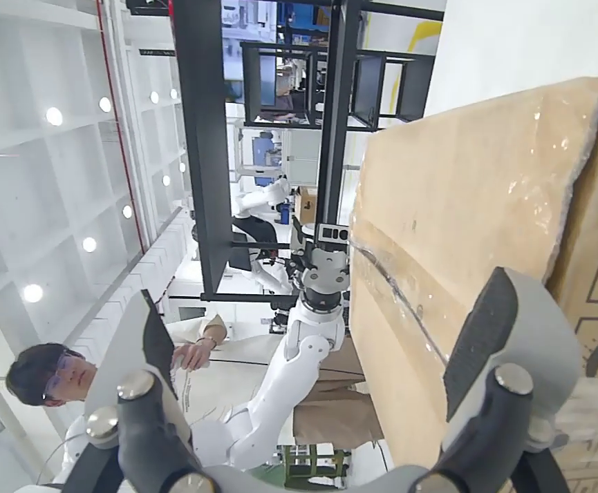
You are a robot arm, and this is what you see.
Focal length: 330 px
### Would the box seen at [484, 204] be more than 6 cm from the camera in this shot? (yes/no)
yes

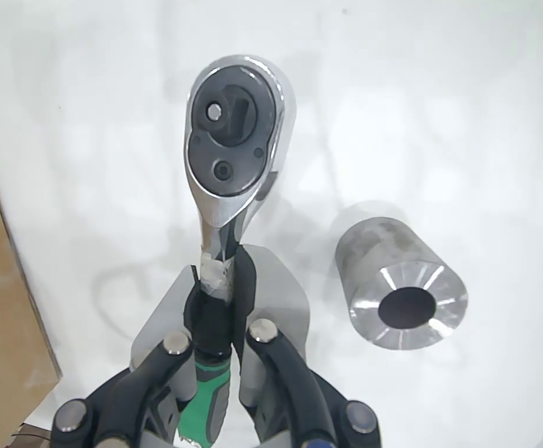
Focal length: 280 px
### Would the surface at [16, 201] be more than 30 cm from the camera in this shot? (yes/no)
no

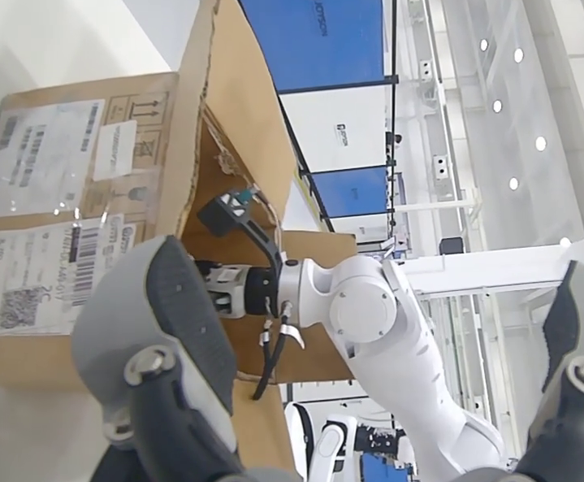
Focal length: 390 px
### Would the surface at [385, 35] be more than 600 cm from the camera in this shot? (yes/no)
no

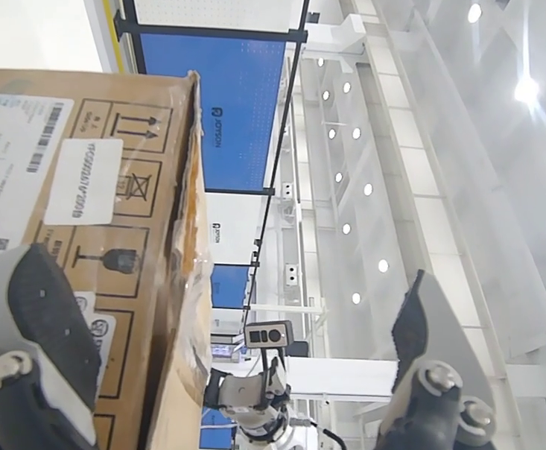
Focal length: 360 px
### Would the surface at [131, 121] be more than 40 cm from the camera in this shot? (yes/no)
no

